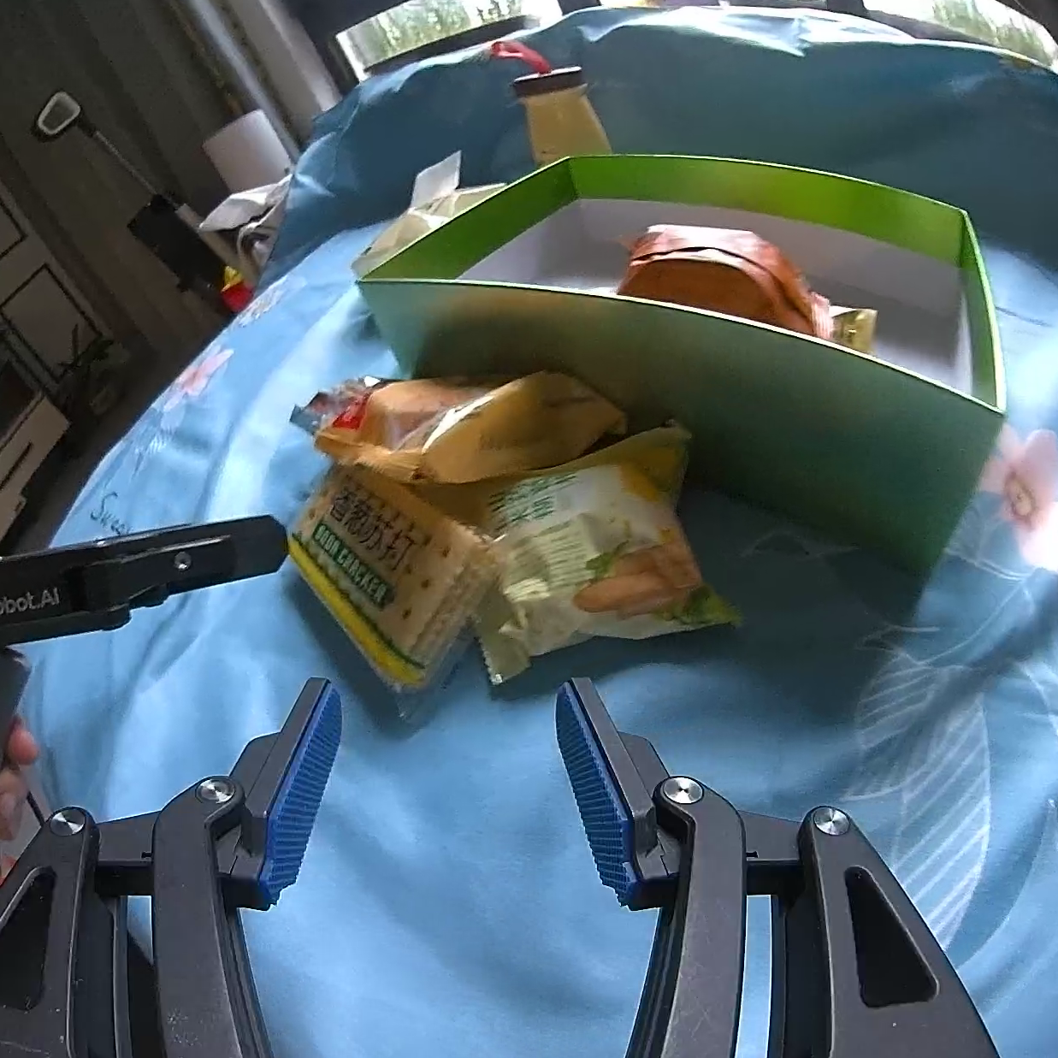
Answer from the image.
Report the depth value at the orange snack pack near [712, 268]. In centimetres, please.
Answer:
Around 13.9 centimetres.
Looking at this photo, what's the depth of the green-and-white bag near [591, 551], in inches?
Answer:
About 5.8 inches from the camera.
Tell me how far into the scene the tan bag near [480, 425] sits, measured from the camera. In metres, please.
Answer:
The tan bag near [480, 425] sits about 0.157 metres away.
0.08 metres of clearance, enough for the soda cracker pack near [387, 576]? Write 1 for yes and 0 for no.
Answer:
1
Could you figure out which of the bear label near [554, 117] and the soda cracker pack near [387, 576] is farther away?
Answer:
Farther: the bear label
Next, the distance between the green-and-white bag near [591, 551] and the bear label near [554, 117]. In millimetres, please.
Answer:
It comes to 388 millimetres.
